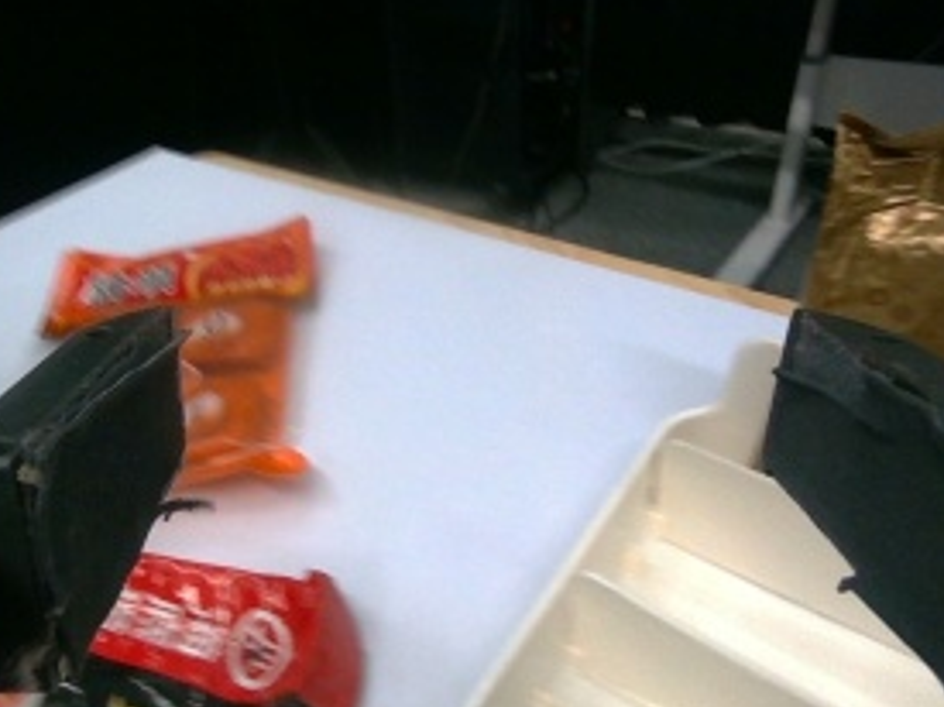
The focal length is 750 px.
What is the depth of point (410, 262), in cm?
53.7
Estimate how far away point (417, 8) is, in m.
1.50
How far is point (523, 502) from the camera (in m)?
0.35
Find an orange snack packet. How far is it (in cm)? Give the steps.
Pixel: (248, 265)
Opposite edges: (54, 295), (312, 256)
Size in pixels = √((312 - 54)² + (295 - 256)²) = 261 px
Physical size ≈ 18.3 cm
Depth = focal length × physical size / size in pixels = 750 × 18.3 / 261 = 52.6 cm
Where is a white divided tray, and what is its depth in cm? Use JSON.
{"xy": [784, 640], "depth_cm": 27.9}
